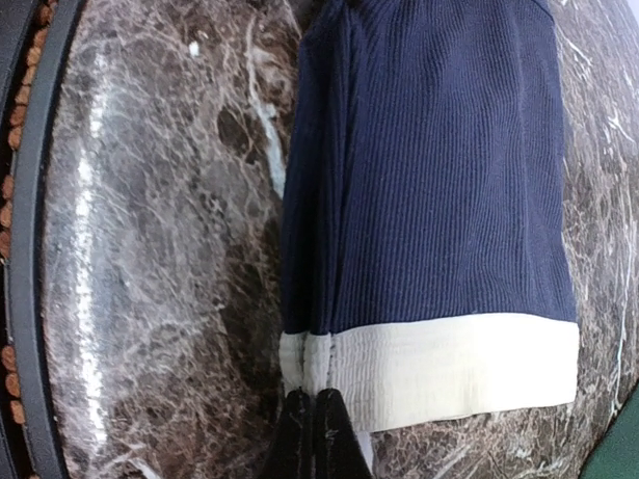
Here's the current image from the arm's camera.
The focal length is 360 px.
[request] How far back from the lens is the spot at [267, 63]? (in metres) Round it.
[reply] About 0.11 metres
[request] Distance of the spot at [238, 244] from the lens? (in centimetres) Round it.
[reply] About 10 centimetres
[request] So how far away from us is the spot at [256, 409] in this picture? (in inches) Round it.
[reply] About 4 inches
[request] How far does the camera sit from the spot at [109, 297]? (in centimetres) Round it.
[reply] About 8 centimetres
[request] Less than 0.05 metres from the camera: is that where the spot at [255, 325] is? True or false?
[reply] False
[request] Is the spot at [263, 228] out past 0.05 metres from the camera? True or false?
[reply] True
